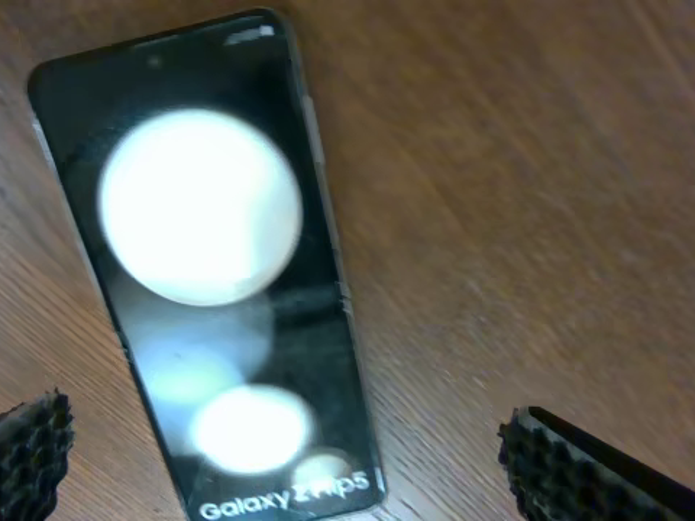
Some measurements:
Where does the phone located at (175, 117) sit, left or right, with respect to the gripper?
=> I'm going with left.
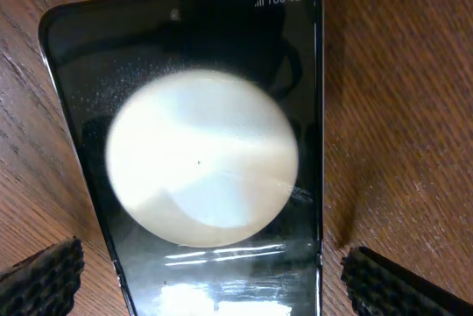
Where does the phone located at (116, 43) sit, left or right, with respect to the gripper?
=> I'm going with left.
